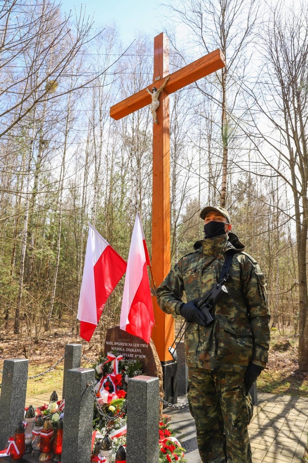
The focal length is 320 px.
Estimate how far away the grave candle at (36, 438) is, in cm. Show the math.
Edge pixels: (39, 414), (34, 456)
Physical span ≈ 40.6 cm
Span in the image = √((39 − 34)² + (456 − 414)²) = 42 px
Depth = focal length × physical span ÷ span in the image = 320 × 40.6 ÷ 42 = 309.3 cm
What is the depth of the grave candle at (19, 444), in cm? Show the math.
Edge pixels: (23, 422), (15, 462)
Physical span ≈ 39.0 cm
Span in the image = √((23 − 15)² + (462 − 422)²) = 41 px
Depth = focal length × physical span ÷ span in the image = 320 × 39.0 ÷ 41 = 304.4 cm
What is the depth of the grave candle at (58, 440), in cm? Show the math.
Edge pixels: (59, 418), (56, 462)
Physical span ≈ 40.5 cm
Span in the image = √((59 − 56)² + (462 − 418)²) = 44 px
Depth = focal length × physical span ÷ span in the image = 320 × 40.5 ÷ 44 = 294.5 cm
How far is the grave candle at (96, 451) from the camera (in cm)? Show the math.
Edge pixels: (98, 440), (93, 462)
Physical span ≈ 19.5 cm
Span in the image = √((98 − 93)² + (462 − 440)²) = 23 px
Depth = focal length × physical span ÷ span in the image = 320 × 19.5 ÷ 23 = 271.3 cm
